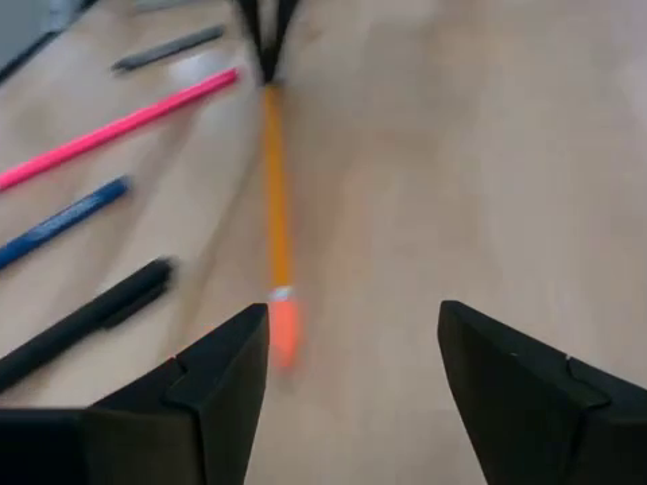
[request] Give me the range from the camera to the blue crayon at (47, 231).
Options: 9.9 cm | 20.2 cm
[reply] 20.2 cm
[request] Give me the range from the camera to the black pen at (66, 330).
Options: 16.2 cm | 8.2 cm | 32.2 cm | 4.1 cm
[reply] 16.2 cm
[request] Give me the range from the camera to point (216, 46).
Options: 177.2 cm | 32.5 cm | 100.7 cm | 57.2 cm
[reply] 32.5 cm
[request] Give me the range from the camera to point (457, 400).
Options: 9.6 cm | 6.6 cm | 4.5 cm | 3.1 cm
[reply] 9.6 cm
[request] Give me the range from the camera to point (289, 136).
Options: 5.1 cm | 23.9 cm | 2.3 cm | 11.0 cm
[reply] 23.9 cm
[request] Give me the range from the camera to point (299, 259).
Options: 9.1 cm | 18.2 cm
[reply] 18.2 cm
